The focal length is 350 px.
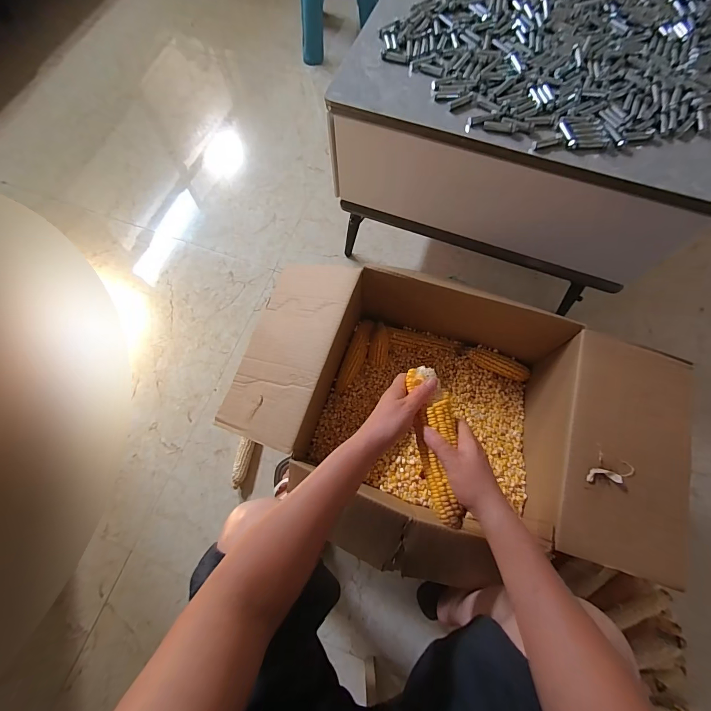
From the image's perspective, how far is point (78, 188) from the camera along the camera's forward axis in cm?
126.1

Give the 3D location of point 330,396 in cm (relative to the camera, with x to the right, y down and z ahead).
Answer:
(-5.8, 9.8, 83.1)

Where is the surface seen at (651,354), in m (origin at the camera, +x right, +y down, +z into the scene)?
(0.541, -0.002, 0.641)

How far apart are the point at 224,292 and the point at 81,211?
2.444 ft

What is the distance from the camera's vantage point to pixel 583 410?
24.16 inches

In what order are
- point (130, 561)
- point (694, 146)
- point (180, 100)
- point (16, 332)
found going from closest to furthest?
point (694, 146) < point (130, 561) < point (16, 332) < point (180, 100)

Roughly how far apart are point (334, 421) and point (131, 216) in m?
1.005

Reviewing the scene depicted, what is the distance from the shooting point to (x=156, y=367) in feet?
3.161

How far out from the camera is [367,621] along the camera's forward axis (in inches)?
30.28

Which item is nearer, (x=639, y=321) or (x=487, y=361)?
(x=487, y=361)

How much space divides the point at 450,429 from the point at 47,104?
1.828 m

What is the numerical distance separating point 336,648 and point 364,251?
100.1cm

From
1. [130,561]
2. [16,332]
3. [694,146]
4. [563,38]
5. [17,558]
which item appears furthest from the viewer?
[17,558]

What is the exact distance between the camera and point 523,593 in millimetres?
335

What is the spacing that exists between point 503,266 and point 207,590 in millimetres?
1024

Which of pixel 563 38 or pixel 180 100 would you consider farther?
pixel 180 100

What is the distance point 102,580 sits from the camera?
2.620 ft

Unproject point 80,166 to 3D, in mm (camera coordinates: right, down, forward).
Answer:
(-993, -682, 1268)

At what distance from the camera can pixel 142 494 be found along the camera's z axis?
0.862 metres

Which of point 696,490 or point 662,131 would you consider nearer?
point 662,131

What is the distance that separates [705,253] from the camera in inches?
40.85

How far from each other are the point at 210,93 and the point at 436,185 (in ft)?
3.785

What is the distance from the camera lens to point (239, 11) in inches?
58.74
